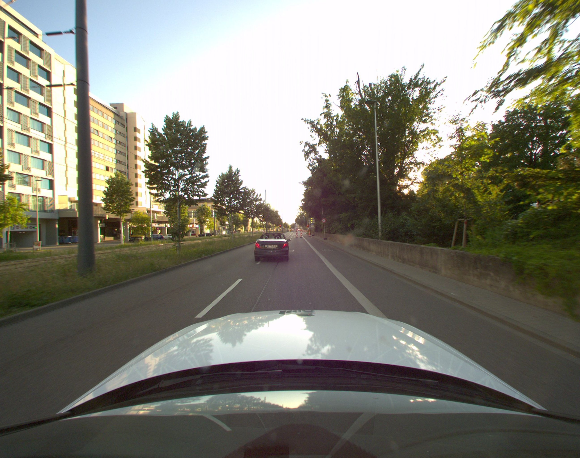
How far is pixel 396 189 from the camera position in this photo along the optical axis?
15450 mm

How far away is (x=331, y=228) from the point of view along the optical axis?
29696 millimetres

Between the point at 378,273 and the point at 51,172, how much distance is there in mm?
50001

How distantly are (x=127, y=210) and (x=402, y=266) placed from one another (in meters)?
25.6

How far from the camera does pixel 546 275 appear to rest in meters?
3.65

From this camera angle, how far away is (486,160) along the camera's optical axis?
344 inches

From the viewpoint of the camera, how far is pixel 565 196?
215 inches

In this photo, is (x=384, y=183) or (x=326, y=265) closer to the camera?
(x=326, y=265)

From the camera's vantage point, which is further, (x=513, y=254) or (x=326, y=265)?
(x=326, y=265)

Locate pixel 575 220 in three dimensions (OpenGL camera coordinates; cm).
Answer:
(671, 17, -517)

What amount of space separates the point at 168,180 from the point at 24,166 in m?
37.6

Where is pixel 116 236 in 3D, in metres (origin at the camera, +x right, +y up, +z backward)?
(-43.39, -2.14, -53.04)

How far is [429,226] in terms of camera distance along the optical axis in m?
10.7

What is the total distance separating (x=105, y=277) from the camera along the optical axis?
6039mm

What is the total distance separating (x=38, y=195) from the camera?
106 ft

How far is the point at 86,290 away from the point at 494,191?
1449 centimetres

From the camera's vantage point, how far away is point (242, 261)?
1051 cm

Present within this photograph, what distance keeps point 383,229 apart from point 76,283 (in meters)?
12.7

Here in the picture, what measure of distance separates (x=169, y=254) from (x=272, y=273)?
6243mm

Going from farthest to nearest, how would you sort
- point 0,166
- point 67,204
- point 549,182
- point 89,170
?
1. point 67,204
2. point 0,166
3. point 89,170
4. point 549,182

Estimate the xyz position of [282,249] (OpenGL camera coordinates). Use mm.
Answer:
(-528, -982, -10046)

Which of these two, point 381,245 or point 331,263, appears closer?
point 331,263

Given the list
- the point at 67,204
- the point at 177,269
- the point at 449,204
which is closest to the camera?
the point at 177,269
